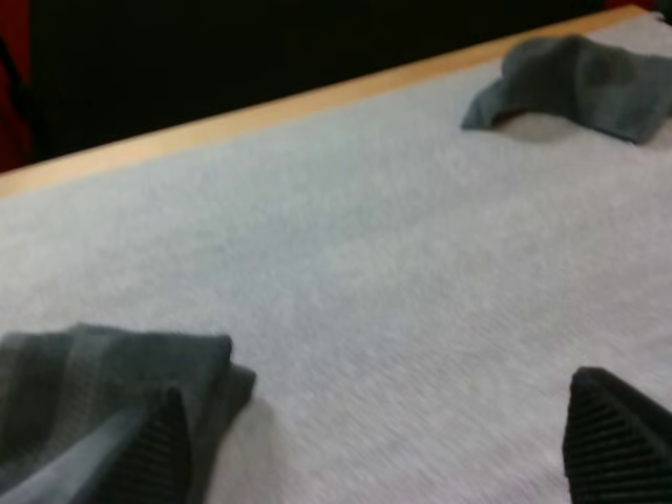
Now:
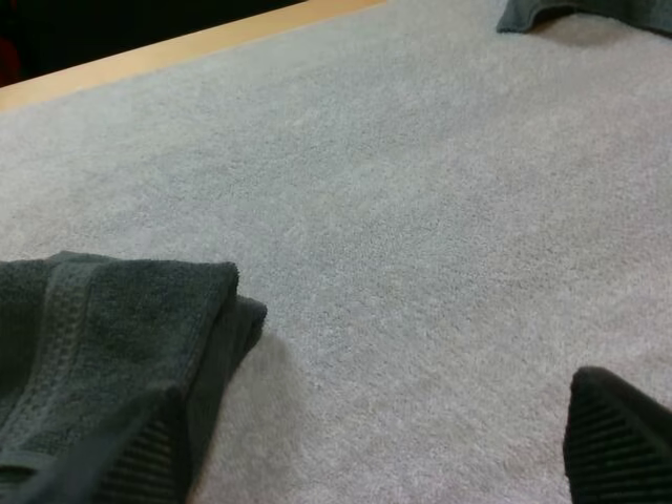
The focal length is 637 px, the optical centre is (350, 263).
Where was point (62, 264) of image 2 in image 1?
[80, 335]
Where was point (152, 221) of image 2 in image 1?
[157, 295]
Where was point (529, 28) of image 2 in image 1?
[489, 126]
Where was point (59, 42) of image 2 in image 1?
[67, 120]
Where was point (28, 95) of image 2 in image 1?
[45, 177]
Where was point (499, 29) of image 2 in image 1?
[462, 127]
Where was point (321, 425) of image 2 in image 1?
[302, 479]
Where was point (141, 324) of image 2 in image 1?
[149, 390]
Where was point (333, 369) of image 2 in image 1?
[313, 429]
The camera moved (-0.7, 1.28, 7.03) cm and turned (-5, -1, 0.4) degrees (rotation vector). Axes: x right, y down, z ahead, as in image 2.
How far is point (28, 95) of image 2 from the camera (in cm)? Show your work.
Same point in image 1: (45, 177)
Lens distortion: small
Corrected for the turn = (45, 177) rotated by (5, 1, -0.4) degrees = (53, 123)
Parallax in y = 123 - 95 = 28 px
Pixels from centre = 123 - 263 = -140 px
Depth = (focal length * move down - pixels from centre * move ahead) / parallax = (637 * 1.28 - (-140) * 7.03) / 28 = (815.36 - (-984.2)) / 28 = 1799.56 / 28 = 64.3 cm
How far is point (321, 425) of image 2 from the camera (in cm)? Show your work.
Same point in image 1: (302, 479)
Lens distortion: small
Corrected for the turn = (302, 479) rotated by (5, 1, -0.4) degrees = (316, 419)
Parallax in y = 419 - 425 = -6 px, too small to triangulate
Estimated depth ≈ 36.1 cm
